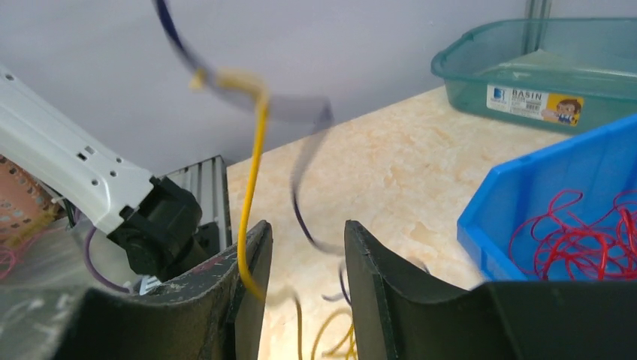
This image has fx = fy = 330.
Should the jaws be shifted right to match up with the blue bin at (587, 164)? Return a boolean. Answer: true
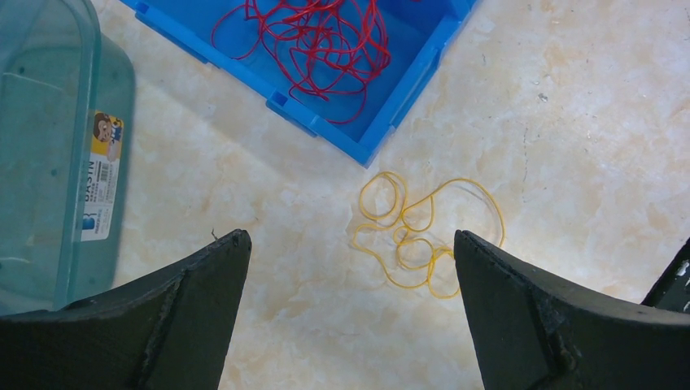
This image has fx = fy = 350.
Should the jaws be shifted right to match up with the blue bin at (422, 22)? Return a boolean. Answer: true
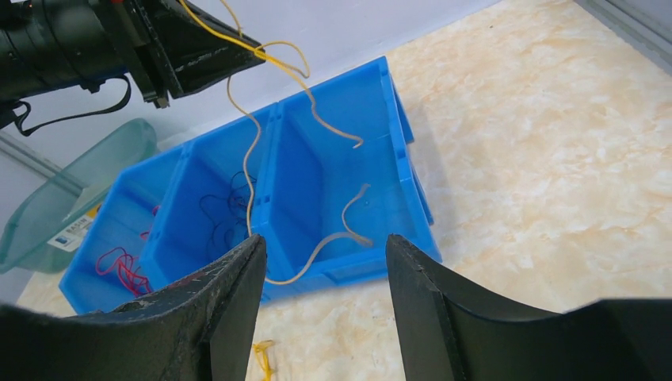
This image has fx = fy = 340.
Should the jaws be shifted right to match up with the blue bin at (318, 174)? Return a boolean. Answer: false
